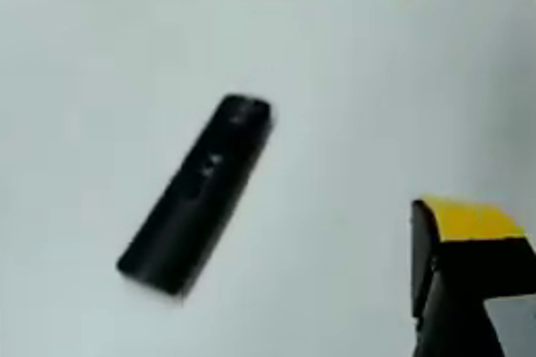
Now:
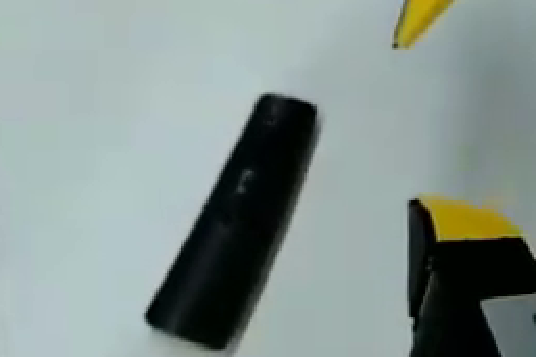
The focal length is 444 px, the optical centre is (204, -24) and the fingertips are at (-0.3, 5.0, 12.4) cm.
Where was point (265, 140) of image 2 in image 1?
[233, 134]
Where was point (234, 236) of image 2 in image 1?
[199, 208]
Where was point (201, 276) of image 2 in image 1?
[168, 239]
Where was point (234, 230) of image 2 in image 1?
[199, 204]
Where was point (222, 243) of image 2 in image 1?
[187, 213]
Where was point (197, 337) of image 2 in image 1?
[160, 284]
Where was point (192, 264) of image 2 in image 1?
[160, 228]
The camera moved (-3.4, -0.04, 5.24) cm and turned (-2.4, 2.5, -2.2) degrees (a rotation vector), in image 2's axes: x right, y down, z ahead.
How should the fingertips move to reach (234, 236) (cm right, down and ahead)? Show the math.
In image 1: (199, 208)
Lens distortion: too large to triangulate
Estimated depth: about 18.6 cm
Right of the camera: about 1.5 cm
Down from the camera: about 12.5 cm
Offset = (right, down, depth) - fingertips = (1.5, 12.5, 18.6) - (-0.3, 5.0, 12.4) = (1.8, 7.5, 6.2) cm
Is that point where the fingertips would close? no
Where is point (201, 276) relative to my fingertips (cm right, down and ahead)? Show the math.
In image 1: (168, 239)
Lens distortion: too large to triangulate
Estimated depth: about 16.8 cm
Right of the camera: about -0.1 cm
Down from the camera: about 13.6 cm
Offset = (right, down, depth) - fingertips = (-0.1, 13.6, 16.8) - (-0.3, 5.0, 12.4) = (0.2, 8.6, 4.4) cm
Is that point where the fingertips would close? no
